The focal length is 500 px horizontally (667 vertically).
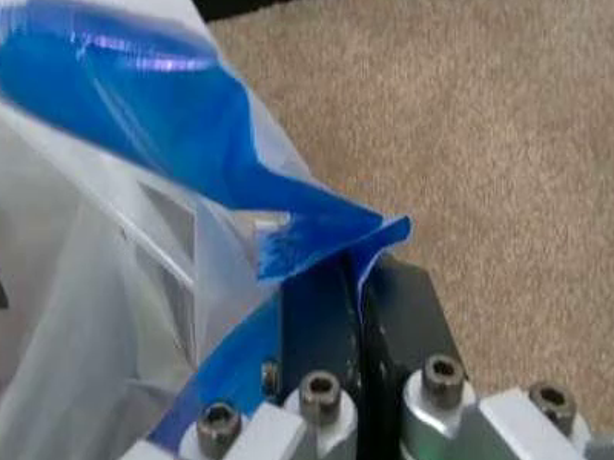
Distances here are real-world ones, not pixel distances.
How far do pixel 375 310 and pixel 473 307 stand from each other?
311mm

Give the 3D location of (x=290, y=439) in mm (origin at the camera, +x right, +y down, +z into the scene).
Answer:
(-3, 24, 74)

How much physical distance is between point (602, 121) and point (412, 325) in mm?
420

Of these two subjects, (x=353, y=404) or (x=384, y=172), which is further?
(x=384, y=172)

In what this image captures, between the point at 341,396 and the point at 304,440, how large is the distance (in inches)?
0.60

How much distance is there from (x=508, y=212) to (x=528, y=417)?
0.374 meters

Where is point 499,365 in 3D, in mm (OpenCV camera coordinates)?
(144, 76, 374)

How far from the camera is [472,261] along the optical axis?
1.349ft

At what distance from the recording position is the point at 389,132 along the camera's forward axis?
47.1cm

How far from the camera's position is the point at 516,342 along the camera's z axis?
1.246 ft

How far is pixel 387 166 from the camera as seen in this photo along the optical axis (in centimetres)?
45.8

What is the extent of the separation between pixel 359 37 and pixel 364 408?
0.458 metres

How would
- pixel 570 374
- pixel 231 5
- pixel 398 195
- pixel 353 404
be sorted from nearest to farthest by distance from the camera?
pixel 353 404
pixel 570 374
pixel 398 195
pixel 231 5

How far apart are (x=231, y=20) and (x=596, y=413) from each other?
44.3cm

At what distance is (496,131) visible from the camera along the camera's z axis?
17.94 inches

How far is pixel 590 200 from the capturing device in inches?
16.40

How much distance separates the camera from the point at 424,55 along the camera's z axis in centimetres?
49.9

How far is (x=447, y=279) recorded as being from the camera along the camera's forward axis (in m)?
0.408

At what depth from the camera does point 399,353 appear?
0.321 ft

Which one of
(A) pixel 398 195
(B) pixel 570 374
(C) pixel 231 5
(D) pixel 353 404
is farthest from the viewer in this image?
(C) pixel 231 5

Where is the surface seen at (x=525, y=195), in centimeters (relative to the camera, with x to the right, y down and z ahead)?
(18.5, -2.2, 42.7)

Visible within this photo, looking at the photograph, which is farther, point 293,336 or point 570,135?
point 570,135
